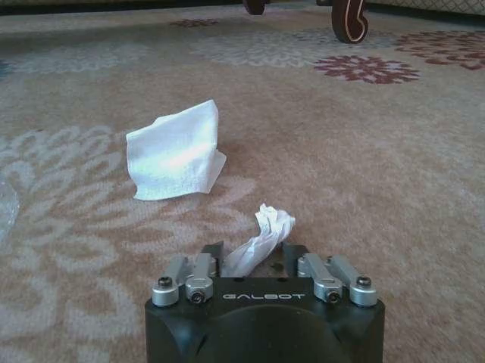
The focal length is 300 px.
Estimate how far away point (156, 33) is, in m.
0.979
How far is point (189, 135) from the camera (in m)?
0.295
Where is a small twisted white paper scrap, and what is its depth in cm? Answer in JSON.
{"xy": [265, 228], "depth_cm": 22.6}
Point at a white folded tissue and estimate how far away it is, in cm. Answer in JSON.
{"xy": [176, 160], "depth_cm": 28.5}
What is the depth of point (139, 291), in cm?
19.8
